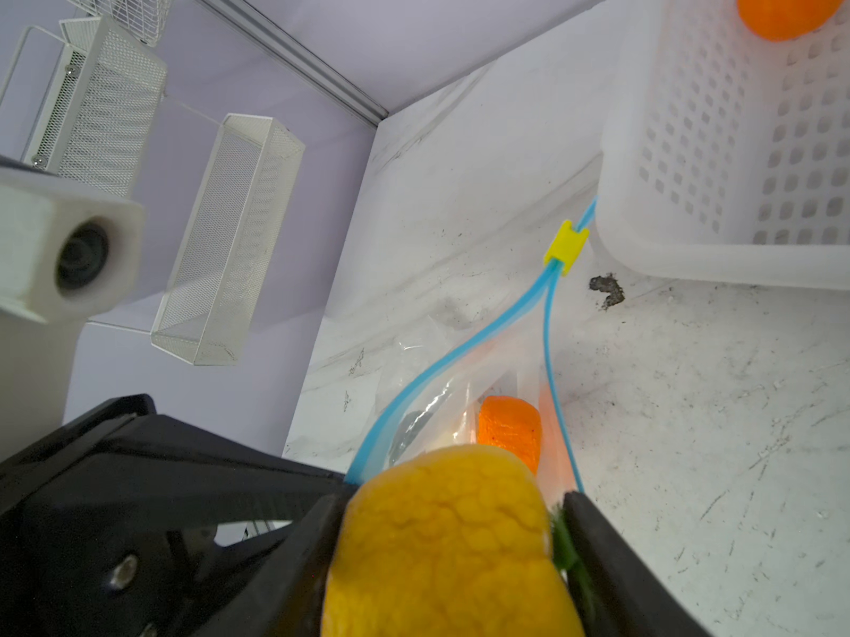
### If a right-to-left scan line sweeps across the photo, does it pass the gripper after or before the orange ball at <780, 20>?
After.

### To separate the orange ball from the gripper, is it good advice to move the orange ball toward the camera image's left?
No.

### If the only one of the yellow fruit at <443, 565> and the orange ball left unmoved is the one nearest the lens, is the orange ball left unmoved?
No.

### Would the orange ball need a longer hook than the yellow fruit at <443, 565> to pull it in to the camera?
Yes.

